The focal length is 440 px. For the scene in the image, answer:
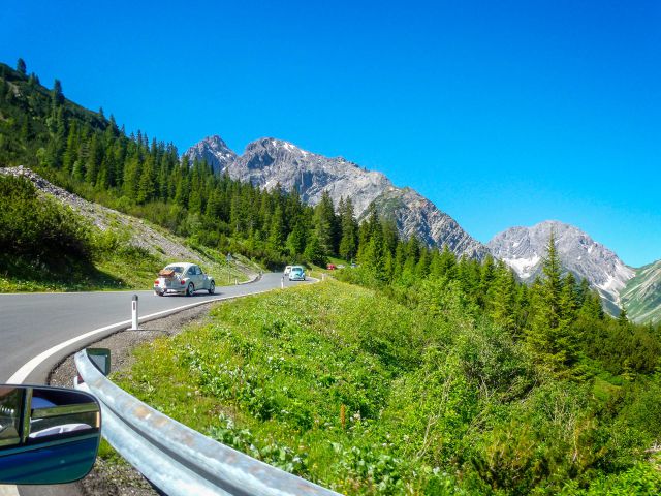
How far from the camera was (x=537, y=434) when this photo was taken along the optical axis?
30.5ft

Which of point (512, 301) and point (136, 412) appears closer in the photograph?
point (136, 412)

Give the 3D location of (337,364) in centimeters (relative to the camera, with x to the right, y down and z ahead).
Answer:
(20, 354, 1330)

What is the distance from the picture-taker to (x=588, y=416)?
11.5m

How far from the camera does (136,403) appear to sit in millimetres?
3121

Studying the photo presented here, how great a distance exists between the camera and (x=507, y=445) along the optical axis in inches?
282

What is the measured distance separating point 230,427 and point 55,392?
3493 mm

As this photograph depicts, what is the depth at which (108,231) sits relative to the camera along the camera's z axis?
112ft

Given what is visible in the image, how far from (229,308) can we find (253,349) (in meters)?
6.30

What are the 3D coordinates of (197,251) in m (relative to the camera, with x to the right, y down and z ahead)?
(-17.22, 0.47, 56.69)

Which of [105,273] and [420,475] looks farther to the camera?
[105,273]

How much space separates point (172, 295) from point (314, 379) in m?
16.2

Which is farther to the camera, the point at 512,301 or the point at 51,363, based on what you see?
the point at 512,301

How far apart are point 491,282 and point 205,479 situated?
8326cm

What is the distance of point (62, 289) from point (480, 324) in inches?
1085

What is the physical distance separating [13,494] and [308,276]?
63937 mm

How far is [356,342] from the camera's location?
18250 millimetres

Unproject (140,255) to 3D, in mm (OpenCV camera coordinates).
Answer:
(-15521, 634, 35781)

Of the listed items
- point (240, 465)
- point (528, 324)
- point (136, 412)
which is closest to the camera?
point (240, 465)

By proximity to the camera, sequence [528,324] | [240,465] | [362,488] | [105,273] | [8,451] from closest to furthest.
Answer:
[8,451] < [240,465] < [362,488] < [105,273] < [528,324]

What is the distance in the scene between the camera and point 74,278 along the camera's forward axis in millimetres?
23078

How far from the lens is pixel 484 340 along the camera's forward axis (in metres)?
26.6

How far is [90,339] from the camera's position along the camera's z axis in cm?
905
